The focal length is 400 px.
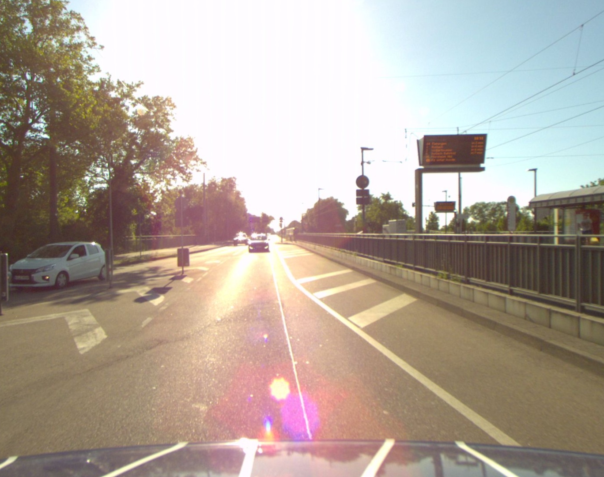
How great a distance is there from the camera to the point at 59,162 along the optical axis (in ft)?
83.6

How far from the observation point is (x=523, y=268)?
642 cm

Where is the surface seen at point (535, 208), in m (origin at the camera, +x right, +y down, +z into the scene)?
(11.98, -1.56, 22.69)

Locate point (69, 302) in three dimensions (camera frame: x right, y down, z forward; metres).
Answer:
(-6.23, 1.69, 10.03)

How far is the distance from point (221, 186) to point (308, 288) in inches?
2715

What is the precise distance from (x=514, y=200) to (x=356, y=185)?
14558mm

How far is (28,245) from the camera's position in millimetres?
20750

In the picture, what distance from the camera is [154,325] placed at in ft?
23.7

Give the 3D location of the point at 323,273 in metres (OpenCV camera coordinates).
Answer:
(0.75, 1.38, 15.89)

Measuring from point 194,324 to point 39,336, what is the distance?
106 inches

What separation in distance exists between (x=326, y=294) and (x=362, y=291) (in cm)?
99

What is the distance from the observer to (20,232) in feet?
68.9

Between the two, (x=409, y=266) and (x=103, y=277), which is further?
(x=103, y=277)

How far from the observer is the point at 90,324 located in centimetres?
743

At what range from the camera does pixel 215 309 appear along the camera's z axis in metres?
8.82

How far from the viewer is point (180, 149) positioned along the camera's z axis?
30.3 metres

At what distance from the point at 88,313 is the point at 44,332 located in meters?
1.58

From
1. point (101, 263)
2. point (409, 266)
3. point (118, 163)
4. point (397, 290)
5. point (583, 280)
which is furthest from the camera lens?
point (118, 163)

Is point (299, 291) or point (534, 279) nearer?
point (534, 279)

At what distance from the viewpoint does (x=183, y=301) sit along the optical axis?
1005 cm

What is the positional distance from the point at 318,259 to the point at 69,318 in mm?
16648

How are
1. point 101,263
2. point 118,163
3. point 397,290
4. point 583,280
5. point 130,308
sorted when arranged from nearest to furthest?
1. point 583,280
2. point 130,308
3. point 397,290
4. point 101,263
5. point 118,163

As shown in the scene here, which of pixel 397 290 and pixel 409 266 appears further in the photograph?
pixel 409 266
